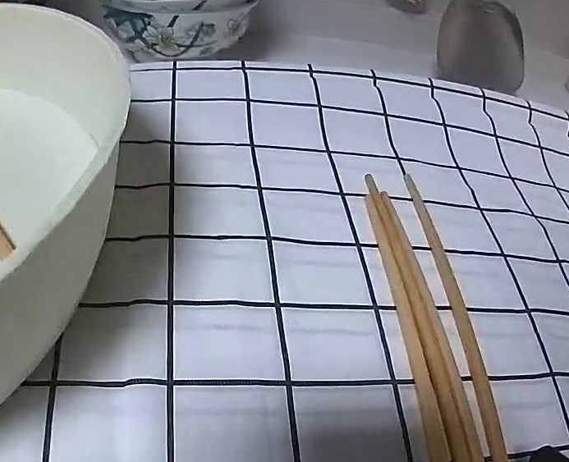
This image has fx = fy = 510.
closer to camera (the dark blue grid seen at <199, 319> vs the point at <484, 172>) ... the dark blue grid seen at <199, 319>
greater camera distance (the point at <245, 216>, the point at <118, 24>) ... the point at <118, 24>
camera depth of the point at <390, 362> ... 21.2 centimeters
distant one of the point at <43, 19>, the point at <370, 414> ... the point at <43, 19>
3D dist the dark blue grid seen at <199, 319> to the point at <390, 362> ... 8.5 centimeters
